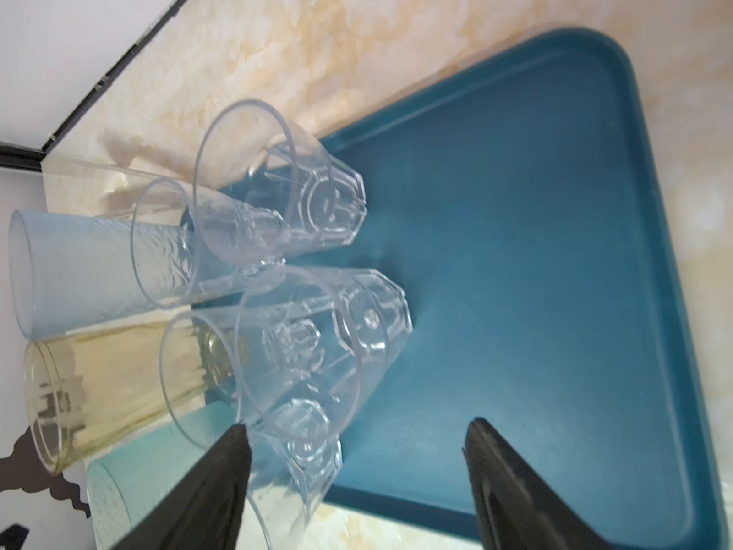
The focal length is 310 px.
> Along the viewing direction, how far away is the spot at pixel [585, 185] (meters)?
The spot at pixel [585, 185] sits about 0.169 meters away.
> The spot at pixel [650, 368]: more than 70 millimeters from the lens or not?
Yes.
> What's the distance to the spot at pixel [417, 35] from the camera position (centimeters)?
Somewhere near 20.9 centimeters.
